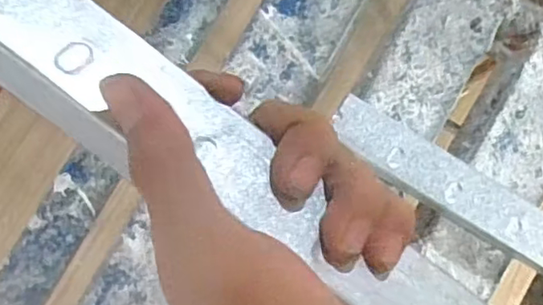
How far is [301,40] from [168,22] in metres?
0.104

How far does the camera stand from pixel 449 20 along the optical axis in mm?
493

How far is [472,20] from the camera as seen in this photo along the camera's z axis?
493 millimetres

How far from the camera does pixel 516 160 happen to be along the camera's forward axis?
48.1 centimetres

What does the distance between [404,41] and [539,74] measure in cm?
11.1

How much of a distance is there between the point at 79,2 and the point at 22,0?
0.060 feet

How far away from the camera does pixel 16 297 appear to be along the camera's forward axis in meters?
0.424

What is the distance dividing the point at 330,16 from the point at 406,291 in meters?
0.320

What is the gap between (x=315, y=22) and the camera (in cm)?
48.4

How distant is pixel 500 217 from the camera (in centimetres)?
44.7

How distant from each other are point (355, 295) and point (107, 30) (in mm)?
118

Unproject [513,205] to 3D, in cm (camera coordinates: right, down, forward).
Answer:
(18.0, 4.0, 45.2)

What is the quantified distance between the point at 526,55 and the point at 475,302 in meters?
0.333

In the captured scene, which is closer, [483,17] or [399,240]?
[399,240]

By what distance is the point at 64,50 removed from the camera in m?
0.190

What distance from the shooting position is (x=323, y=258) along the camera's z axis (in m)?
0.194

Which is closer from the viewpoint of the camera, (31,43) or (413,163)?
(31,43)

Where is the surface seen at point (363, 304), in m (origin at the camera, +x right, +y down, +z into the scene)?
(0.030, 0.049, 0.192)

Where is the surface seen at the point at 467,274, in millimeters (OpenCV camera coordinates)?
(151, 94, 462)

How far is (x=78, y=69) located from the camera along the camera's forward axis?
19.0 cm
